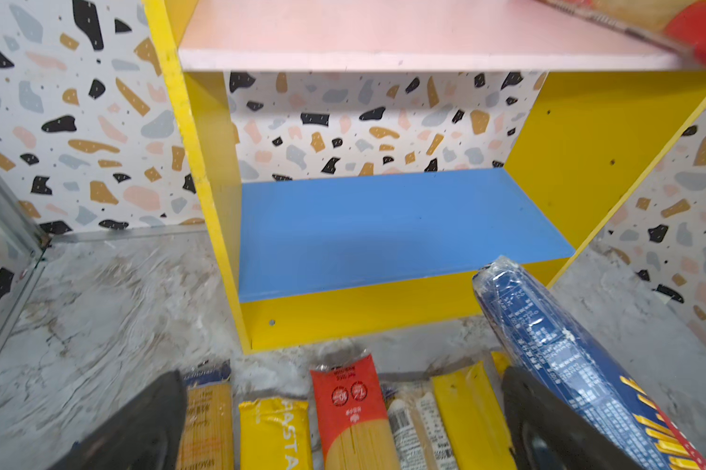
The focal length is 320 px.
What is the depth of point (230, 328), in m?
0.497
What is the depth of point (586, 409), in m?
0.171
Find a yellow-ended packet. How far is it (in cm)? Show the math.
Position in the image: (275, 437)
Endpoints: (240, 439), (310, 437)
Span in pixels = √((310 - 240)² + (439 - 437)²) = 70 px
Physical span ≈ 8.3 cm
Distance = focal length × physical span / span in pixels = 320 × 8.3 / 70 = 37.9 cm
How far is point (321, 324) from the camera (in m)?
0.505
